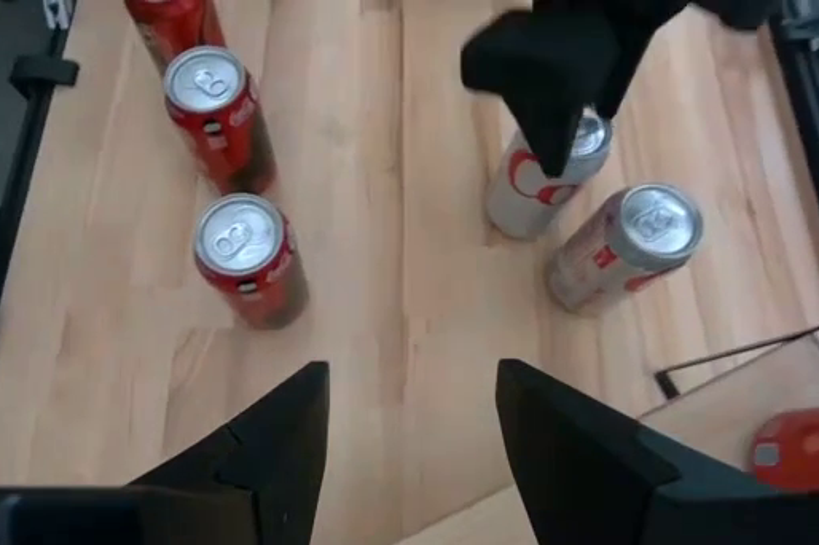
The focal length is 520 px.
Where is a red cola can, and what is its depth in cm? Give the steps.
Position in the image: (212, 104)
Endpoints: (182, 132), (260, 111)
Apparent size = √((260 − 182)² + (132 − 111)²) = 81 px
Actual size ≈ 5.7 cm
Distance from the camera = focal length × actual size ÷ apparent size = 520 × 5.7 ÷ 81 = 36.6 cm
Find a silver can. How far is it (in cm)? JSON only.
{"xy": [528, 196], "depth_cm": 38.9}
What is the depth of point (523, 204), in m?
0.401
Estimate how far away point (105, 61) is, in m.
0.501
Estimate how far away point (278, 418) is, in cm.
7.7
